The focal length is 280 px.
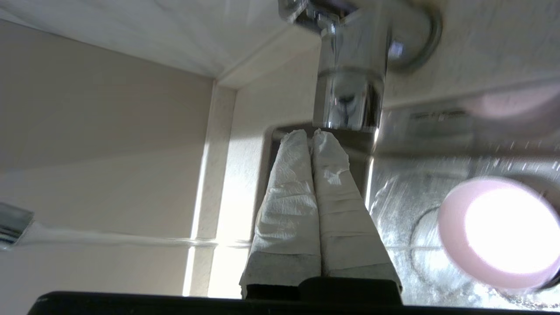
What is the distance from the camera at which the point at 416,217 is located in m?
0.448

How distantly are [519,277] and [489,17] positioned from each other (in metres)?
0.280

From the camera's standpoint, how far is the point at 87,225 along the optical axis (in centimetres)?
51.5

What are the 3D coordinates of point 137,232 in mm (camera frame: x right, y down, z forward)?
(-289, 147, 558)

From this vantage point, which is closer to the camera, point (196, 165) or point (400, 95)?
point (400, 95)

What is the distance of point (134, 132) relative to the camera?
1.785 ft

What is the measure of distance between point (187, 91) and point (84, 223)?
0.318 m

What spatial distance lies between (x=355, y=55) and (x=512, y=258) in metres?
0.307

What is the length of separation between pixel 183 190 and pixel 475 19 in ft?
1.818

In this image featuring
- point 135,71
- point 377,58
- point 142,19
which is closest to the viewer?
point 377,58

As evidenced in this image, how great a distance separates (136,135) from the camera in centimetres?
54.6

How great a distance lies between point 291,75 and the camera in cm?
41.6

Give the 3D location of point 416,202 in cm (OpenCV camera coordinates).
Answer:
(21.8, 7.1, 45.2)

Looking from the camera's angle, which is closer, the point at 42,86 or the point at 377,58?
the point at 377,58

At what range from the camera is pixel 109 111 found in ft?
1.714

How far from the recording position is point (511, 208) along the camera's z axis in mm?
323

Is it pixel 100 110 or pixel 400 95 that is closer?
pixel 400 95

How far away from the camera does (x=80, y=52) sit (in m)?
0.495

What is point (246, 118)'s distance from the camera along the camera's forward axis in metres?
0.548

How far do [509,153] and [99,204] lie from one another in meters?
0.646

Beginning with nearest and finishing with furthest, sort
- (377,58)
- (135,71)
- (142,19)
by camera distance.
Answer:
(377,58), (142,19), (135,71)

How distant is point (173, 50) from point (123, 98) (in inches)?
5.72

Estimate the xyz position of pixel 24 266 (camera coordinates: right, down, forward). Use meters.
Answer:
(-0.452, 0.190, 0.488)
